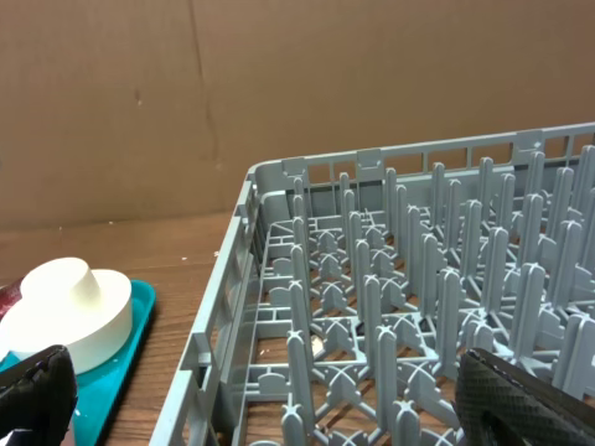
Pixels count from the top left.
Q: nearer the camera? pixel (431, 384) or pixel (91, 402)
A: Pixel (431, 384).
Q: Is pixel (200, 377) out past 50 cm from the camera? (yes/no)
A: No.
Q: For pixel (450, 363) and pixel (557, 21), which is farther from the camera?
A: Pixel (557, 21).
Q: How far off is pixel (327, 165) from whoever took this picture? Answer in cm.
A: 52.3 cm.
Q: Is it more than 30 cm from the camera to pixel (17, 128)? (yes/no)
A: Yes.
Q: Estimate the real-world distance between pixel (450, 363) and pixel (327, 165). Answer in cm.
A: 29.2 cm.
